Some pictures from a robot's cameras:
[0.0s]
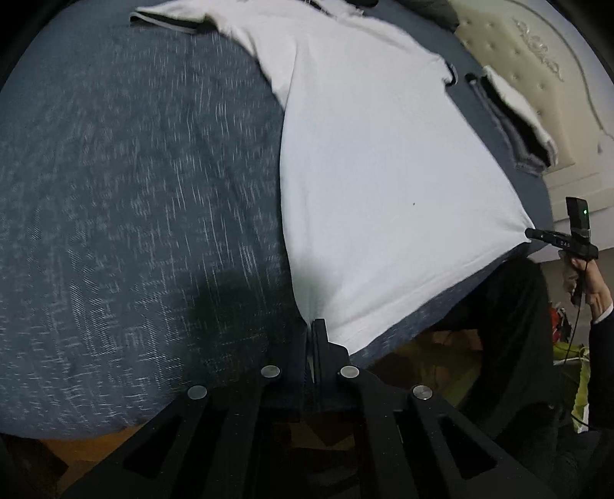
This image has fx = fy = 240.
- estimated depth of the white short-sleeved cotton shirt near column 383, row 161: 217 mm.
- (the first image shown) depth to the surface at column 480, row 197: 283 mm.
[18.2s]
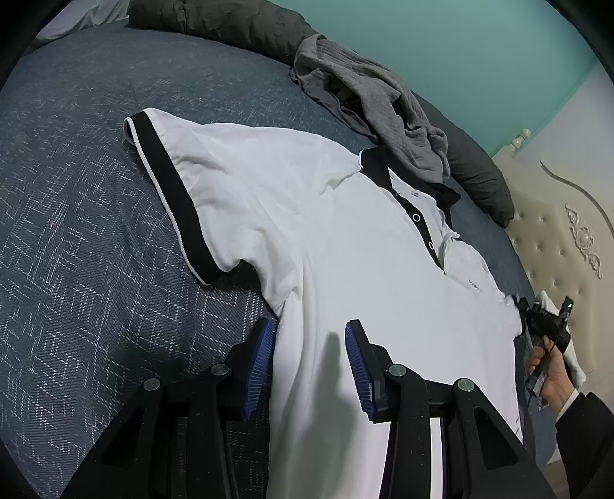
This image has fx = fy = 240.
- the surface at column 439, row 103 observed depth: 806 mm.
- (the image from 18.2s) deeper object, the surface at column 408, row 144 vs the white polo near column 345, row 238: The surface at column 408, row 144.
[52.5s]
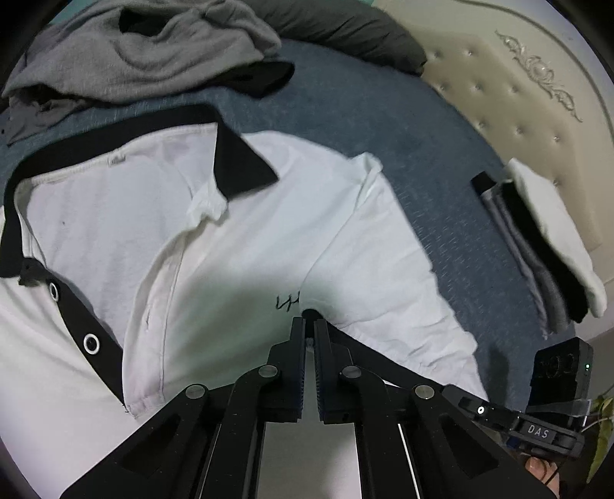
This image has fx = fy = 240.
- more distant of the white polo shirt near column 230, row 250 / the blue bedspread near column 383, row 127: The blue bedspread.
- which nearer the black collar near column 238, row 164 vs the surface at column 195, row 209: The surface at column 195, row 209.
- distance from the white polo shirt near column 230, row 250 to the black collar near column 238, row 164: 73 mm.
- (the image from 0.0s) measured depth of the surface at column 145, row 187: 147 mm.
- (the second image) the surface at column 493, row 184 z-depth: 747 mm.
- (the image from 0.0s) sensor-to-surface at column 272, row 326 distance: 167 mm.
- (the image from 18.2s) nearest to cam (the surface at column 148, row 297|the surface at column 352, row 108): The surface at column 148, row 297.
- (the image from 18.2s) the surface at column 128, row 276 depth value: 95 mm.
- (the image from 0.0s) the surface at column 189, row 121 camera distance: 170 mm.
